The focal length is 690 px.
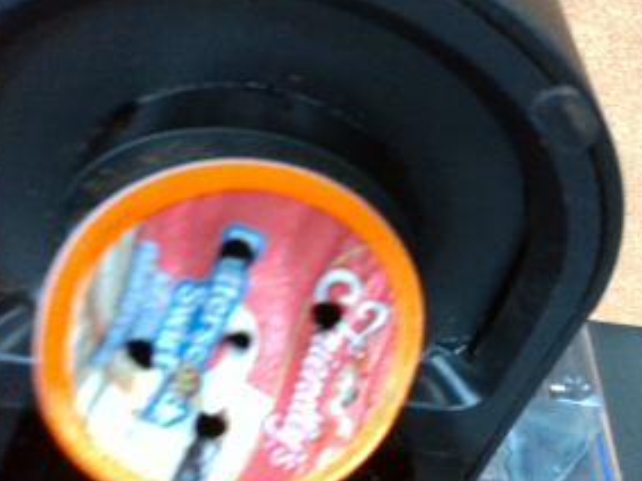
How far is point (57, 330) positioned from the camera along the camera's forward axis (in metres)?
0.088

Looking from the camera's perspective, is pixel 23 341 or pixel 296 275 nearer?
pixel 296 275

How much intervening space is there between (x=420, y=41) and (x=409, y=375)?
1.77 inches

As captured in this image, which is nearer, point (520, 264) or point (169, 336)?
point (169, 336)

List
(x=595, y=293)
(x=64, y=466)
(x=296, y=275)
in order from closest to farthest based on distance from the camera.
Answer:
1. (x=296, y=275)
2. (x=595, y=293)
3. (x=64, y=466)

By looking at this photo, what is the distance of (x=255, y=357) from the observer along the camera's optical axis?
94 mm

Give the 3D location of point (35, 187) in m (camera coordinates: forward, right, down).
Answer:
(0.116, -0.047, -0.009)

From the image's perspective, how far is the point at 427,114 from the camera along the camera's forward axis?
100mm

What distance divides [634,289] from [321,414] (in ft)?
1.594

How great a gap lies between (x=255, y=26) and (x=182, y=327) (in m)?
0.041

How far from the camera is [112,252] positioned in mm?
86

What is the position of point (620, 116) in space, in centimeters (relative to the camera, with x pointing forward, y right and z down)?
(41.1, 17.9, -7.4)

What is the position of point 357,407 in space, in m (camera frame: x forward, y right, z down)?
(0.098, 0.005, 0.023)

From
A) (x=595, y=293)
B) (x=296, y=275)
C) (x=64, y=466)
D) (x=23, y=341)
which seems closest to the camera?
(x=296, y=275)

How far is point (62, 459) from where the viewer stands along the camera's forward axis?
0.160m

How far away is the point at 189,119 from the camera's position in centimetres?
9.7

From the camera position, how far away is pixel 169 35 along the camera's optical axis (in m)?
0.093

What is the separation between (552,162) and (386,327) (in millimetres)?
32

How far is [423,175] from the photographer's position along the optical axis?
10.9cm

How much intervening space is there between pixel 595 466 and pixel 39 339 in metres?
0.215

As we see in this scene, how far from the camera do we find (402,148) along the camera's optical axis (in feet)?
0.345

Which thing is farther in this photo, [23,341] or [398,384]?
[23,341]

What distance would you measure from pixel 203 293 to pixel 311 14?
3.8 cm
